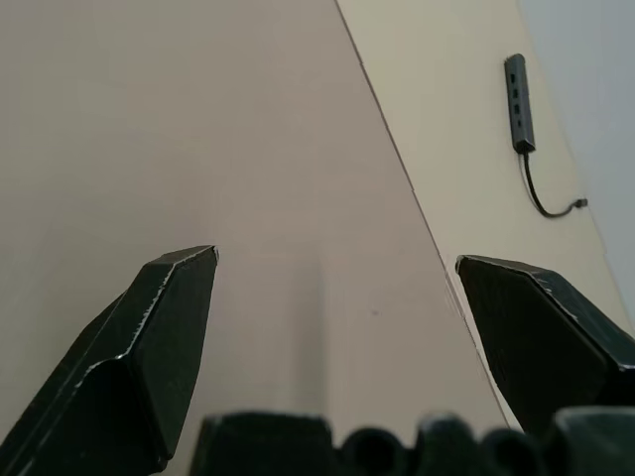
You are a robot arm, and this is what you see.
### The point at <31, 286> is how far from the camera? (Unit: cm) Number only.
11.3

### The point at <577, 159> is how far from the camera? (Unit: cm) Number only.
53.1

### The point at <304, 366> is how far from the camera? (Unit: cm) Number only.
17.1

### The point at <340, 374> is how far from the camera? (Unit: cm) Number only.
18.5

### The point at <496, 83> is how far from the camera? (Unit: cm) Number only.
44.6

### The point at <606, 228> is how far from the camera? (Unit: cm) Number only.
53.7

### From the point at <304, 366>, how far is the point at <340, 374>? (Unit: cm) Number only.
2.3

